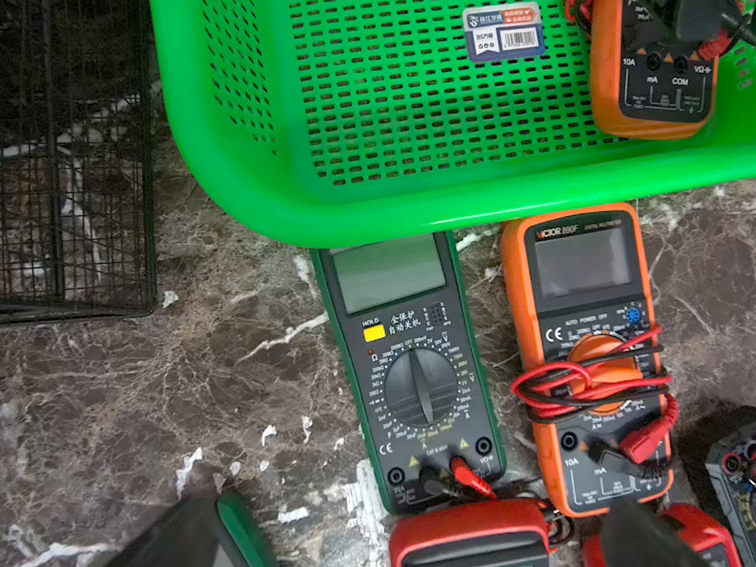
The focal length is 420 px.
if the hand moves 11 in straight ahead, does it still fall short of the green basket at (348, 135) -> No
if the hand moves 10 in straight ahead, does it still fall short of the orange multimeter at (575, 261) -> No
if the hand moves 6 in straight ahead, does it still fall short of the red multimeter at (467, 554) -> No
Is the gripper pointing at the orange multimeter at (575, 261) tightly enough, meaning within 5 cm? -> No
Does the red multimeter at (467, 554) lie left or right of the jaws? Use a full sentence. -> The lateral correction needed for the red multimeter at (467, 554) is to the right.
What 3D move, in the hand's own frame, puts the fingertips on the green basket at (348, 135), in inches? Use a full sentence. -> Using the gripper's own axes, the move from the fingertips to the green basket at (348, 135) is 1.5 in left, 1.9 in up and 8.6 in forward.
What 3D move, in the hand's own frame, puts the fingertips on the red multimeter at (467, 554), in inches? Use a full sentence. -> Using the gripper's own axes, the move from the fingertips to the red multimeter at (467, 554) is 1.3 in right, 5.1 in down and 2.9 in forward.
